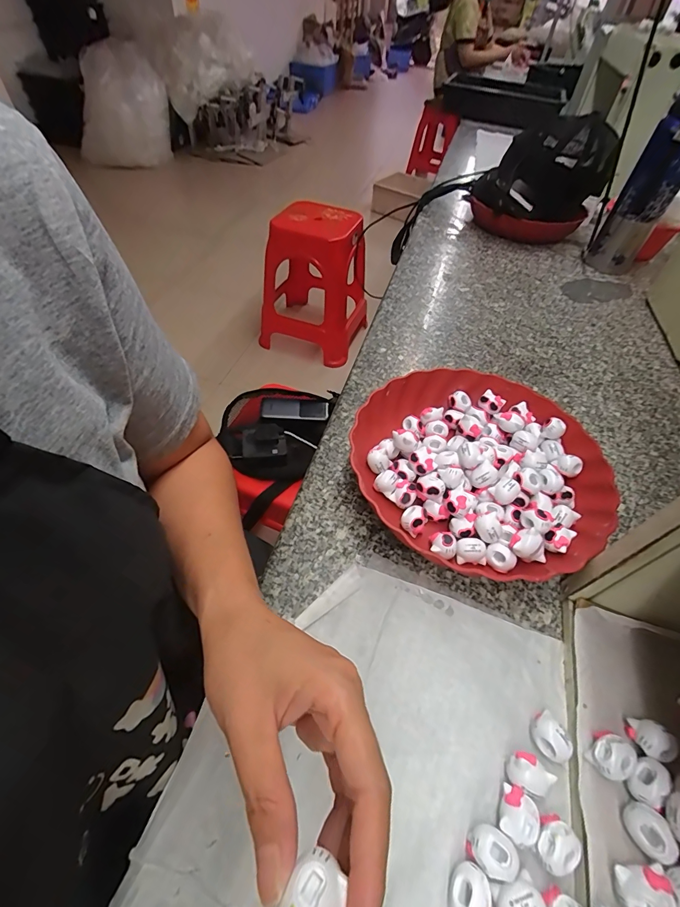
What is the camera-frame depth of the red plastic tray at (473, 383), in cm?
38.5
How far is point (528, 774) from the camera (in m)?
0.237
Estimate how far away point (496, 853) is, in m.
0.214
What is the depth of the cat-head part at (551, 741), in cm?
26.0
